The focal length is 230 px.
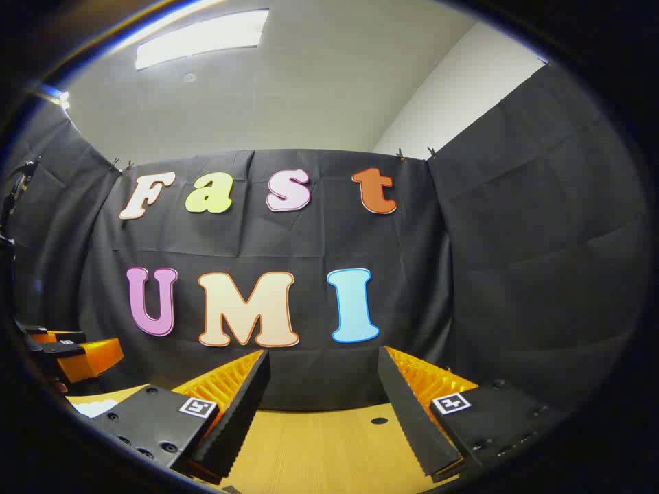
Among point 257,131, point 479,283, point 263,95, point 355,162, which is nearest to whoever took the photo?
point 479,283

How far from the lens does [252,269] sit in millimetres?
750

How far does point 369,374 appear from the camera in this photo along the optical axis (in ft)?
2.153

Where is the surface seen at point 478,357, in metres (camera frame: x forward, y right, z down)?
(0.617, 0.604, 0.492)

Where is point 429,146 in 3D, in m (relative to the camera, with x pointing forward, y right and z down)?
(1.372, 0.757, -0.866)

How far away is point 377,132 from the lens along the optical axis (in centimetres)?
227.0

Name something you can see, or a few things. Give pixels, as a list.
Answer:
- ceiling light (200, 38)

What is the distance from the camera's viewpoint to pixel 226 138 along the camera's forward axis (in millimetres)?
2155

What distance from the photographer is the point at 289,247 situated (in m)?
0.814

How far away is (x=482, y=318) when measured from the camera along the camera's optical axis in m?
0.670

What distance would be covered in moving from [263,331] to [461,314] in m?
0.805

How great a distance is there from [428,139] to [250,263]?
1.594 m

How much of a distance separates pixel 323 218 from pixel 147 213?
846 mm

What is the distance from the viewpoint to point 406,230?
93.0 cm

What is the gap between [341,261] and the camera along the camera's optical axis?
0.823m

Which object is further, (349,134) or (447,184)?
(349,134)

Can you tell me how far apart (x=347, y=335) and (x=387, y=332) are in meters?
0.155

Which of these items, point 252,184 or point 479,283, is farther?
point 252,184
